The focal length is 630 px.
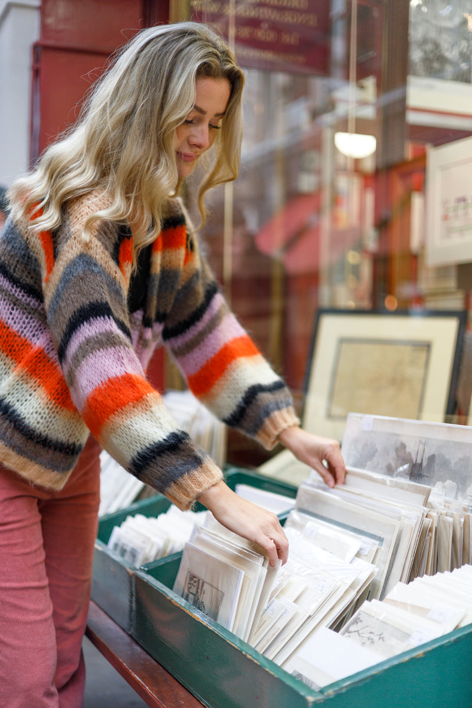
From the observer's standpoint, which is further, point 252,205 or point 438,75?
point 252,205

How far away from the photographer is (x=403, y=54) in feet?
7.81

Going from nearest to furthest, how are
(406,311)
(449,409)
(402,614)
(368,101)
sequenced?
(402,614) → (449,409) → (406,311) → (368,101)

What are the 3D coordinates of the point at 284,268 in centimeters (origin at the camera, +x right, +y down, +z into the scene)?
(36, -64, 471)

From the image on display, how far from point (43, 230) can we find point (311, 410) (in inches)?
66.7

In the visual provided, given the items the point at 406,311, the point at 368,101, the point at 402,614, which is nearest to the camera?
the point at 402,614

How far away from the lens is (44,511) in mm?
1423

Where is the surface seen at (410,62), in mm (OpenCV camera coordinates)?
(659, -1097, 2369)

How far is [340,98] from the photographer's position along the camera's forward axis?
142 inches

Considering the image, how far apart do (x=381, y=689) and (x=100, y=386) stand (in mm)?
639

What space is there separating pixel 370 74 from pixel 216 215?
1.24m

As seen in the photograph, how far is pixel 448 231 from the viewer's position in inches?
90.1

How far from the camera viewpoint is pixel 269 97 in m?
4.01

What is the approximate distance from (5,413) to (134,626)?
587mm

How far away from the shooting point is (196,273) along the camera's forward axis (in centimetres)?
155

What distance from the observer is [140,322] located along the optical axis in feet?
4.48

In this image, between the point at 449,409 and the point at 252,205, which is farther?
the point at 252,205

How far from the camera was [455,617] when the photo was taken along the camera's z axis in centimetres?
99

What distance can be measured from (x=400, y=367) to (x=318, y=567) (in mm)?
1301

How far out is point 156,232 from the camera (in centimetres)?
125

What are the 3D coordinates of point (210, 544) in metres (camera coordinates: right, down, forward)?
(-0.05, 0.38, 1.25)

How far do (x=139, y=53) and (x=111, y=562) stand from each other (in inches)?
44.9

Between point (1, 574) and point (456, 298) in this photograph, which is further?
point (456, 298)
